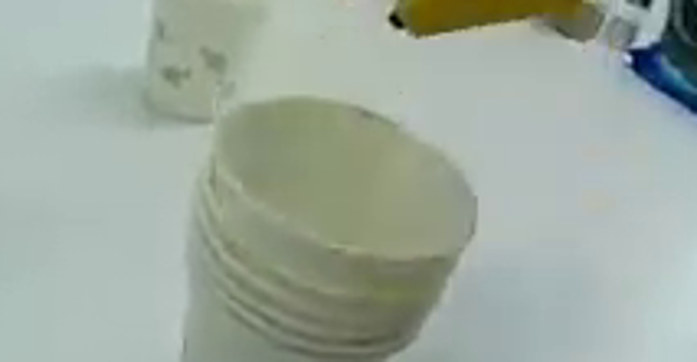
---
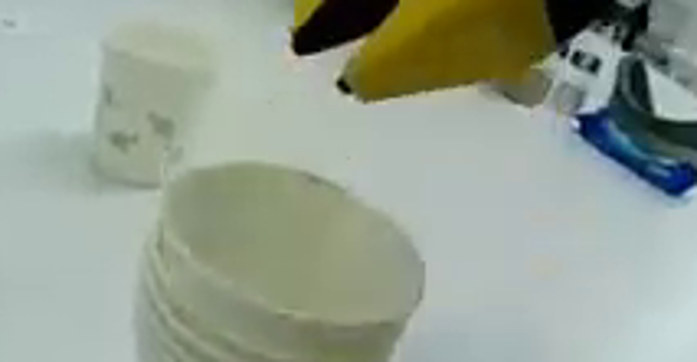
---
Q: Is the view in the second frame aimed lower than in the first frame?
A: no
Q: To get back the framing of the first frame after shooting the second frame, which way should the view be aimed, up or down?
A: down
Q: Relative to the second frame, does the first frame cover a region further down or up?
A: down
